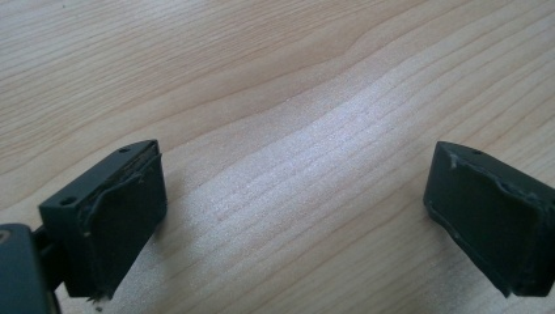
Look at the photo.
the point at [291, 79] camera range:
0.148 meters
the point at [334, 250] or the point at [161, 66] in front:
the point at [334, 250]
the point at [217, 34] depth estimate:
0.157 meters
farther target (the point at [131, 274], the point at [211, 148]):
the point at [211, 148]
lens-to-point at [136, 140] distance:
0.139 meters
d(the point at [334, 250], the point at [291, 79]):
0.087 meters
